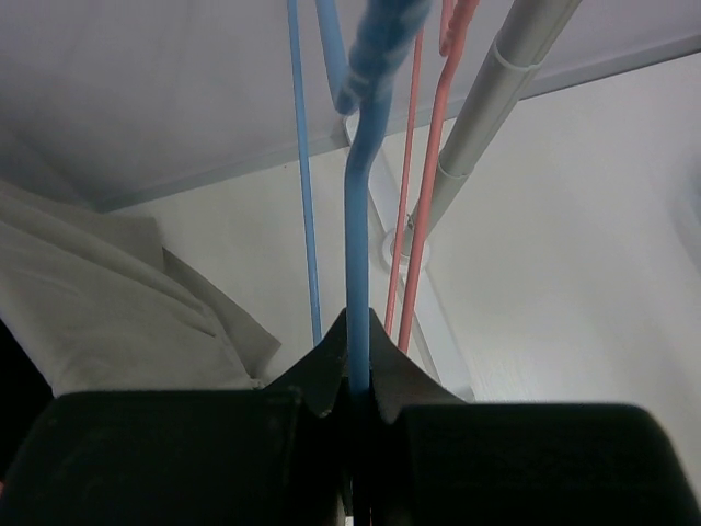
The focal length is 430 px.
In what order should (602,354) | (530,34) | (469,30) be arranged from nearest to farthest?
1. (530,34)
2. (469,30)
3. (602,354)

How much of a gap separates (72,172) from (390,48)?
0.494 metres

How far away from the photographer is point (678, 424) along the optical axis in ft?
1.573

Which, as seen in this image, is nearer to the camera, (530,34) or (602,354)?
(530,34)

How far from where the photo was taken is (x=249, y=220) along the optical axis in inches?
20.28

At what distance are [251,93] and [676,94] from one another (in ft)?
1.897

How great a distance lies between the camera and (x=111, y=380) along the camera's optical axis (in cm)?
23.5

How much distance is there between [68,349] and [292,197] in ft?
1.101

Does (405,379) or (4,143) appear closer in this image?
(405,379)

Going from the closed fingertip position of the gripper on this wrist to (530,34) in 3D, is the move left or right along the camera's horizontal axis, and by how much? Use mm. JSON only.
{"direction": "right", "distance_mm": 60}

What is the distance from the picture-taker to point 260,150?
1.752 feet

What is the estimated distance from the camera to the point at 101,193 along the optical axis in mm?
500

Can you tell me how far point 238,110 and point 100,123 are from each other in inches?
5.14

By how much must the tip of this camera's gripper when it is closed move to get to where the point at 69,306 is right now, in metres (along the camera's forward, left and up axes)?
(0.098, 0.168, -0.006)

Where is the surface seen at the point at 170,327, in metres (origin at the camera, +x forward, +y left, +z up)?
(0.343, 0.149, -0.051)

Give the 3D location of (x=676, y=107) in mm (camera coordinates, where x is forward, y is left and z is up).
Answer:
(585, -443, 215)

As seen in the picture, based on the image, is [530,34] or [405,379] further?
[530,34]

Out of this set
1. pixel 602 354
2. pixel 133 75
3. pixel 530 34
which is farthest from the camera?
pixel 602 354

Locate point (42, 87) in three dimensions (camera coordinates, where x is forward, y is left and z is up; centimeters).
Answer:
(34.0, 25.2, 14.2)

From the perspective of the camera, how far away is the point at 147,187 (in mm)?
519

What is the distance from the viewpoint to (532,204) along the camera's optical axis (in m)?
0.538

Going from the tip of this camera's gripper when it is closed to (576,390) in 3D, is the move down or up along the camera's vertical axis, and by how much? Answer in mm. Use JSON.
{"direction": "down", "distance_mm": 126}

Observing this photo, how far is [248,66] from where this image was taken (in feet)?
1.299

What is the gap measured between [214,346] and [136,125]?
23.0 cm

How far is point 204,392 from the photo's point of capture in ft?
0.113

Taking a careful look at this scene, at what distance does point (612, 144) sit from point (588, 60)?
12.8cm

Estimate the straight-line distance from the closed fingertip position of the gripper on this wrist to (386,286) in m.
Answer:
0.353
